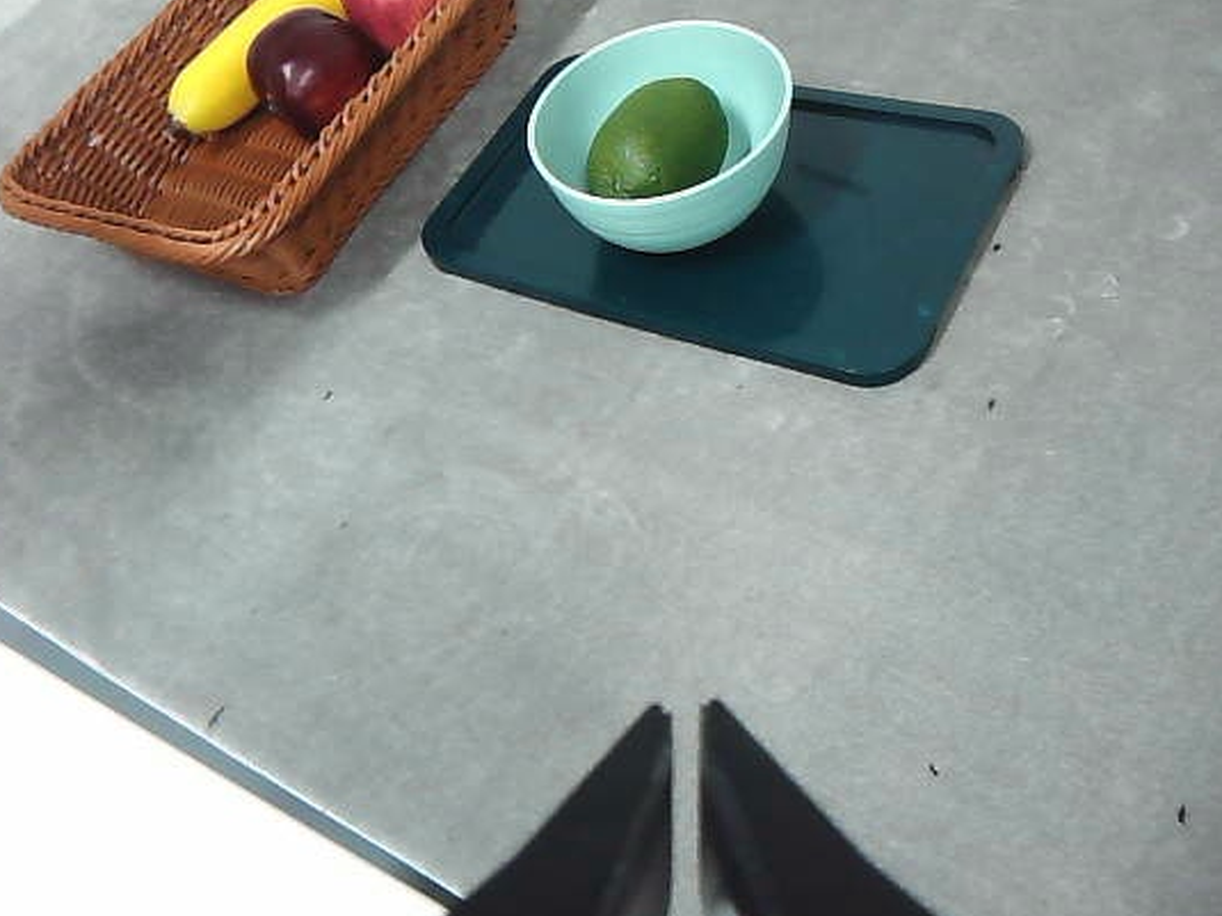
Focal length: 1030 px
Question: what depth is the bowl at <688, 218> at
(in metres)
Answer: The depth is 0.435 metres.

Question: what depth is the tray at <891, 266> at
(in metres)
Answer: The depth is 0.454 metres.

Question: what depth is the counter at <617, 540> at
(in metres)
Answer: The depth is 0.412 metres.

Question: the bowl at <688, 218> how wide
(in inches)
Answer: That'd be about 4.4 inches.

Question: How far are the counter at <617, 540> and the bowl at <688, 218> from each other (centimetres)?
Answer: It comes to 14.0 centimetres.

